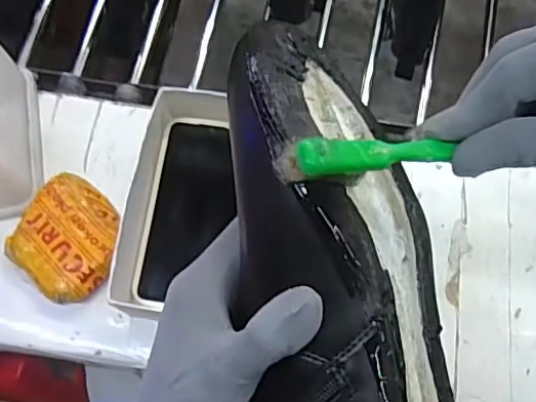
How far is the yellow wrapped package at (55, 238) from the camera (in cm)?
47.9
